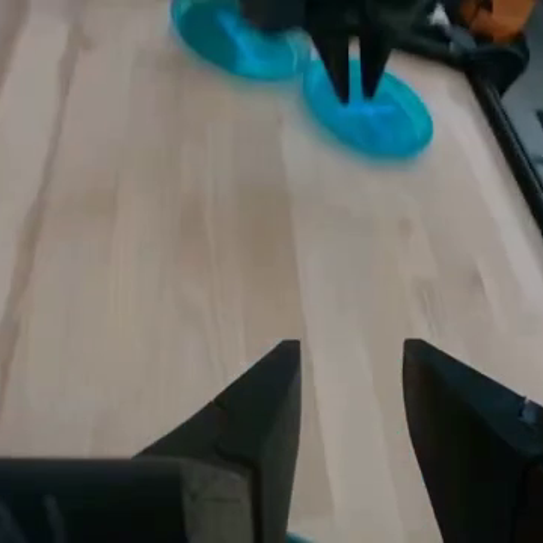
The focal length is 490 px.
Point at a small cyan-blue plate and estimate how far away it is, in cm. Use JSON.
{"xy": [382, 125], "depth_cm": 53.6}
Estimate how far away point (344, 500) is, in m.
0.300
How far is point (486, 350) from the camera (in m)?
0.412
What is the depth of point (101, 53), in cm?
44.7
